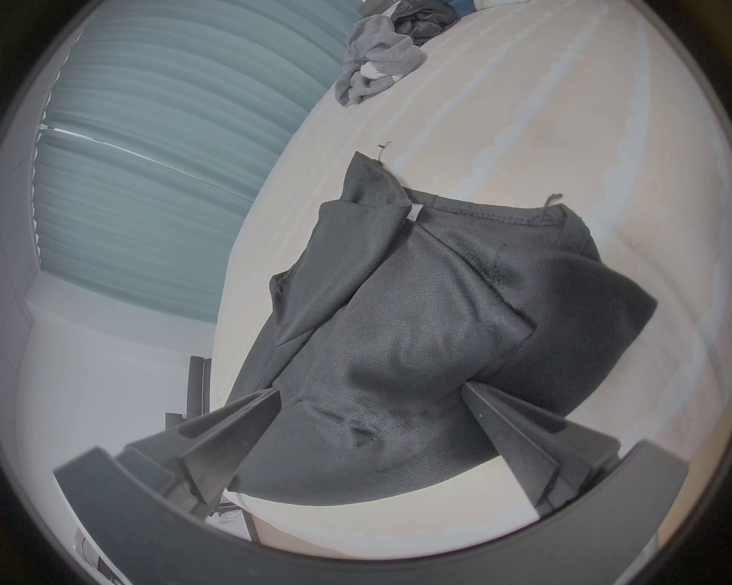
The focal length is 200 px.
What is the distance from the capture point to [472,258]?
0.084 metres

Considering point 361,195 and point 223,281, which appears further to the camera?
point 223,281

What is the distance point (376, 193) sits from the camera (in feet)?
0.495

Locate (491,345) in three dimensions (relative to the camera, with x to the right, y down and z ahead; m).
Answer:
(0.051, 0.021, 0.071)

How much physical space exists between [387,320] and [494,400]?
6.7 centimetres

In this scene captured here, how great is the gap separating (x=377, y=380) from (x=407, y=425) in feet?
0.096

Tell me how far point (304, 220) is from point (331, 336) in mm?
210

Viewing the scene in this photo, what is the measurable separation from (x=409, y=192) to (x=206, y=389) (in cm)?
250.1

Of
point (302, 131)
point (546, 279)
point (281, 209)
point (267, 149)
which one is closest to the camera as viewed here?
point (546, 279)

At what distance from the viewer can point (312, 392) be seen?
0.140 m

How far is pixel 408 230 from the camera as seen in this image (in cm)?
11.8

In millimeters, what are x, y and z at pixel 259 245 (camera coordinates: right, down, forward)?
(-278, -126, 473)

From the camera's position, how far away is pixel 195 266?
149.7 cm

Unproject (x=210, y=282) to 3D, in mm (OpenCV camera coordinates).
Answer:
(-1578, -116, 1683)

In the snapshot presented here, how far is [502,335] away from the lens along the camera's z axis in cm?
6.8

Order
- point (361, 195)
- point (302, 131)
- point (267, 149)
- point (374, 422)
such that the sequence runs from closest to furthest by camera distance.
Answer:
1. point (374, 422)
2. point (361, 195)
3. point (302, 131)
4. point (267, 149)

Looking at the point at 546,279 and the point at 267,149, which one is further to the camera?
the point at 267,149

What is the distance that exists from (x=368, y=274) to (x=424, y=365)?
69 millimetres

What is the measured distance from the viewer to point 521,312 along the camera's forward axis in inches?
2.55

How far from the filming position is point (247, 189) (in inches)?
48.96

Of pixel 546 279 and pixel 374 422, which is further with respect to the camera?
pixel 374 422

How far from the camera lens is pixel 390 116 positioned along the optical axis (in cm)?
19.3

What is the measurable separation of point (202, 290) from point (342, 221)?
2285 mm
